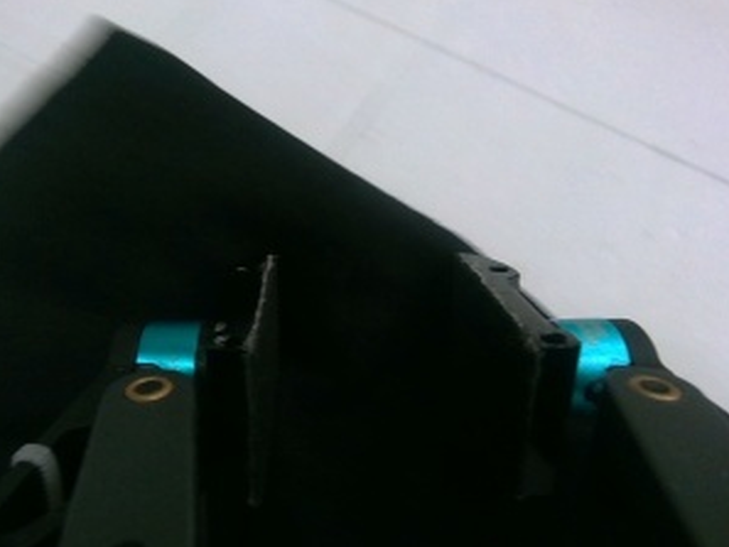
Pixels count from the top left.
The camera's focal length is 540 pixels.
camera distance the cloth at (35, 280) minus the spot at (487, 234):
-3.5 cm.
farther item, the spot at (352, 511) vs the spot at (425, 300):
The spot at (425, 300).
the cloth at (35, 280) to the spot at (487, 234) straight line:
11.4 cm.
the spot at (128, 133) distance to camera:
14.2 cm.
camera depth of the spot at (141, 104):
15.0 cm.
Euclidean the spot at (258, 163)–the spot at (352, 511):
8.6 cm.
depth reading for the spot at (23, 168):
13.2 cm.
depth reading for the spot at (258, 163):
13.6 cm.
